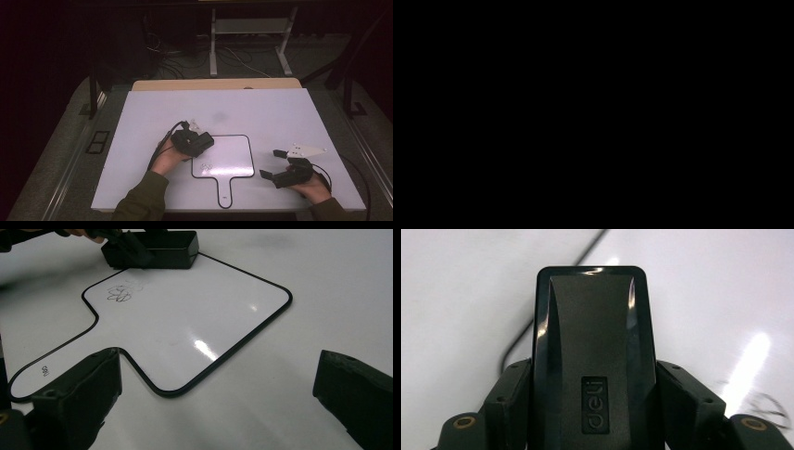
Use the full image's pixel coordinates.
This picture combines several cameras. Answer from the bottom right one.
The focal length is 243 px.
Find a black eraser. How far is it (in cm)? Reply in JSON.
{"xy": [594, 380], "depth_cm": 8.1}
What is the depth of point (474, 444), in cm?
5.6
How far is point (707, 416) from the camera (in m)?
0.06
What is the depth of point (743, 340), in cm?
12.5
